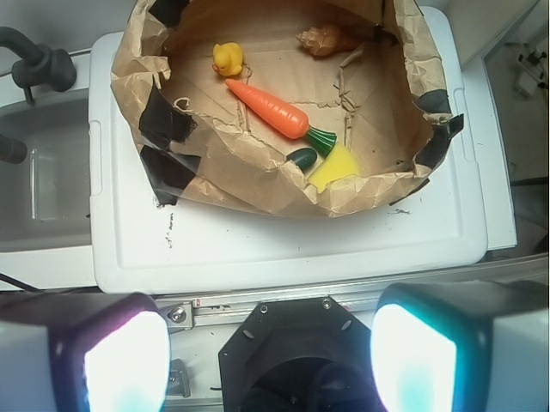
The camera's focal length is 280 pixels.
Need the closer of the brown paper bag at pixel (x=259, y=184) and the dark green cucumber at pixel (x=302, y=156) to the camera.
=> The brown paper bag
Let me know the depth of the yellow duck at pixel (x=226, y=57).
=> 0.281 metres
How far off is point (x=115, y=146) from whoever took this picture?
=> 0.302 metres
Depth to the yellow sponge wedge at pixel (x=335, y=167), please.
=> 0.279 metres
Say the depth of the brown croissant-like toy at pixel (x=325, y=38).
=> 0.277 metres
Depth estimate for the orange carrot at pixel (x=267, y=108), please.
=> 0.280 metres
